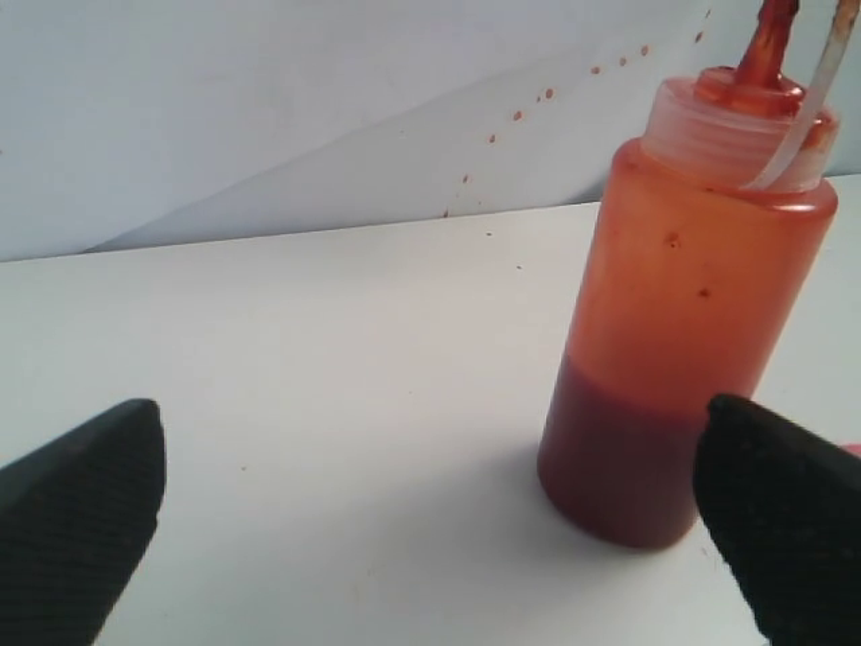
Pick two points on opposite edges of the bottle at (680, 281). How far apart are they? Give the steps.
True size ~ 18.3 cm
Edges: (572, 519), (782, 57)
Size in pixels = sqrt((782 - 572)**2 + (519 - 57)**2) = 507 px
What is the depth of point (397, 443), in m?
0.300
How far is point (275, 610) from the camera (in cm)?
22.5
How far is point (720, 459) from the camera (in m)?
0.100
